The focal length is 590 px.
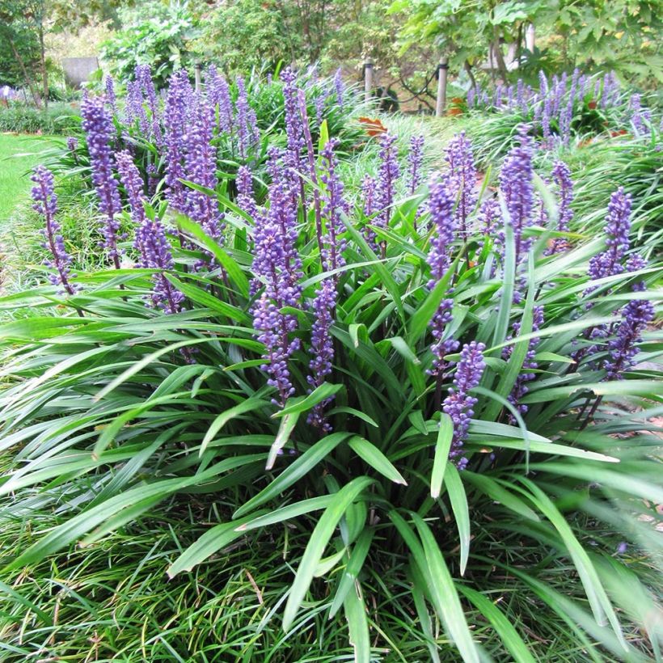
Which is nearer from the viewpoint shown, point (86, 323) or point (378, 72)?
point (86, 323)

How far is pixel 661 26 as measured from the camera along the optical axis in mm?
7422

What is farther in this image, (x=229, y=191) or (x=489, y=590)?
(x=229, y=191)

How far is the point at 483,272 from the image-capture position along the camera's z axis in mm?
2359

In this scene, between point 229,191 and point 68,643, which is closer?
point 68,643

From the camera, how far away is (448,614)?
1.49 metres

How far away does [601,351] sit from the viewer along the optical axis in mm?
2162

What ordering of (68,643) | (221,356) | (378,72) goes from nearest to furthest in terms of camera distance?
1. (68,643)
2. (221,356)
3. (378,72)

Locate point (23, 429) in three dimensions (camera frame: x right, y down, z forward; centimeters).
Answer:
(-124, 40, 239)

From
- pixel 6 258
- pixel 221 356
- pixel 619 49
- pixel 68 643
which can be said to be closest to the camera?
pixel 68 643

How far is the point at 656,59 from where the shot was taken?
747 centimetres

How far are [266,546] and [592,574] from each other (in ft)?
3.63

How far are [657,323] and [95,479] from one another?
11.5 ft

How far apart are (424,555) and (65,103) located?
748 inches

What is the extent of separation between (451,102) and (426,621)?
992 centimetres

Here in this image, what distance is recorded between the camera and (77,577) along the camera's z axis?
2.03 m

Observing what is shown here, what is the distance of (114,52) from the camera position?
10.3 meters

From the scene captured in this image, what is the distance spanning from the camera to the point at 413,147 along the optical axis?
9.30ft

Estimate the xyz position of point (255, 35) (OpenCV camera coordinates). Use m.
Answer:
(-1.62, -6.35, 12.74)

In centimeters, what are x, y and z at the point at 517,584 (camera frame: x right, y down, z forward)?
(63, 86, 201)

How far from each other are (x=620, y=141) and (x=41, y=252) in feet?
17.6

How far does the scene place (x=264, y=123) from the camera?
22.5 feet

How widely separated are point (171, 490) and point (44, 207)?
48.9 inches
